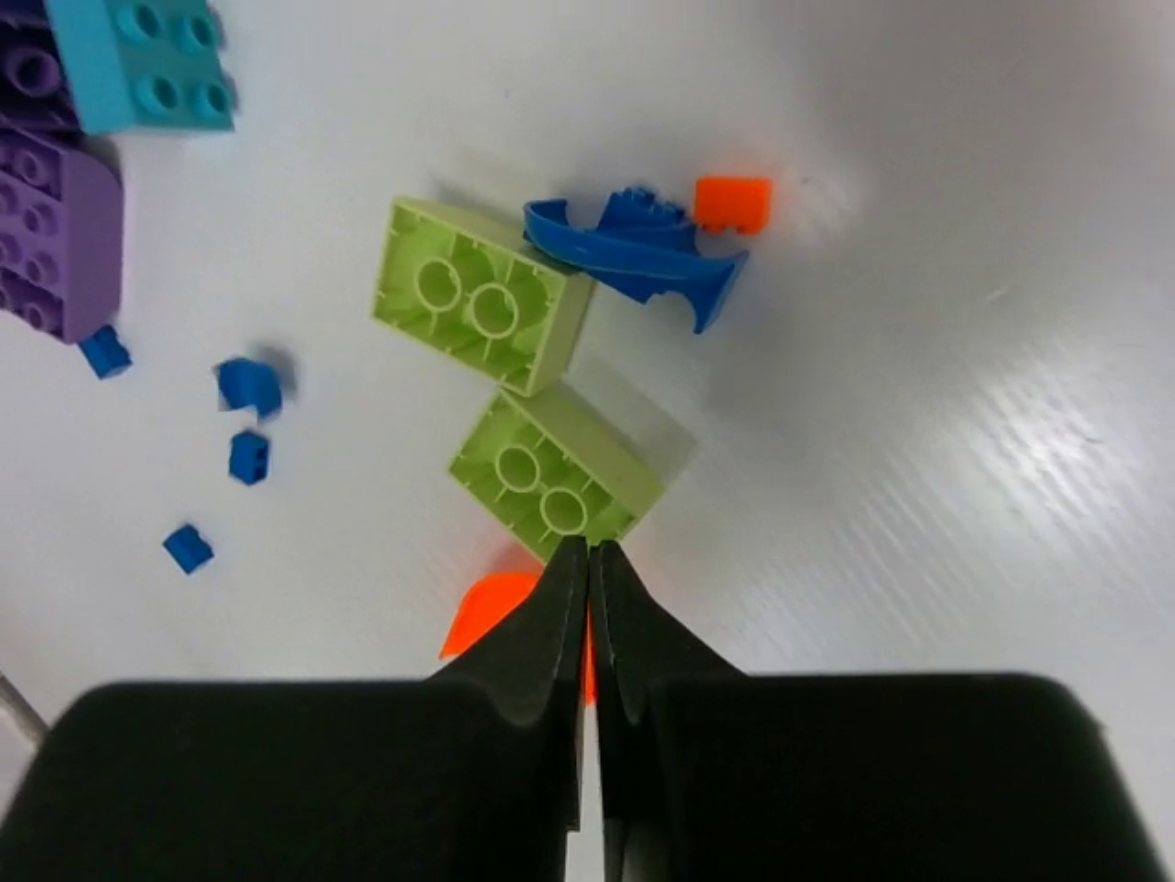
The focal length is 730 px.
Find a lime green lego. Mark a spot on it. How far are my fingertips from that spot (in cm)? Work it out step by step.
Where the fingertips would meet: pixel (587, 555), depth ≈ 14.9 cm
Lime green lego: pixel (467, 289), depth ≈ 17.1 cm
Forward = object depth - fingertip depth = 17.1 - 14.9 = 2.2 cm
Right of the fingertips ≈ -2.9 cm
Down from the fingertips ≈ -6.0 cm
Total distance = sqrt(forward^2 + right^2 + down^2) = sqrt(2.2^2 + (-2.9)^2 + (-6.0)^2) = 7.0 cm
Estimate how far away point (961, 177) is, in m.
0.144
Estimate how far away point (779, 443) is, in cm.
17.7
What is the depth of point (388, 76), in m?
0.181
